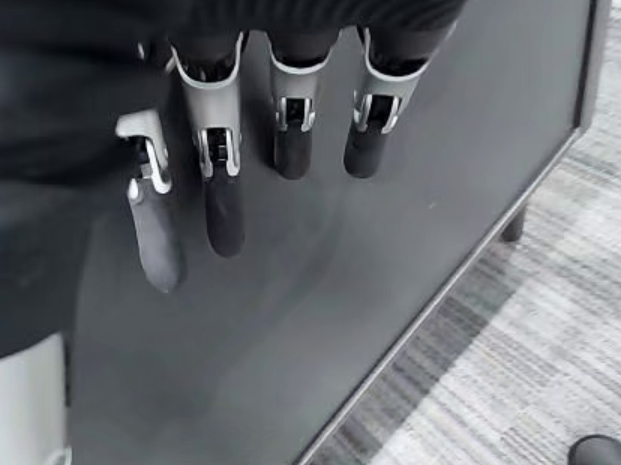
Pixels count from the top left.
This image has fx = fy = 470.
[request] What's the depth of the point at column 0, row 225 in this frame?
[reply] 5.0 cm
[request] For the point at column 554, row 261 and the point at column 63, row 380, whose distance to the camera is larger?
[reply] the point at column 554, row 261
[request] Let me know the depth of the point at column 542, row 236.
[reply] 64.2 cm
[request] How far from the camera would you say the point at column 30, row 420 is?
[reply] 6.0 cm
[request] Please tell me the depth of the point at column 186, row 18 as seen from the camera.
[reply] 7.1 cm
